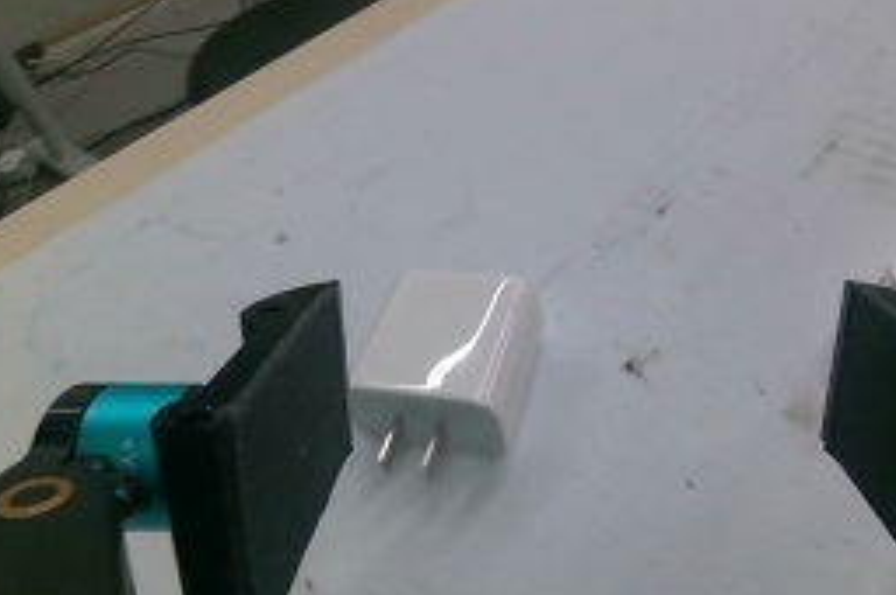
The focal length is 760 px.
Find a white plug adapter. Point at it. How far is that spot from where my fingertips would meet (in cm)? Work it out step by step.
Where the fingertips would meet: at (586, 375), depth ~ 11.4 cm
White plug adapter: at (442, 376), depth ~ 20.9 cm
Forward = object depth - fingertip depth = 20.9 - 11.4 = 9.5 cm
Right of the fingertips ~ -3.1 cm
Down from the fingertips ~ 0.7 cm
Straight-line distance = sqrt(forward**2 + right**2 + down**2) = sqrt(9.5**2 + (-3.1)**2 + 0.7**2) = 10.0 cm
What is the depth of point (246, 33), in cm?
95.9
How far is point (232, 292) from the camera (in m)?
0.289
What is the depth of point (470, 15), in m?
0.418
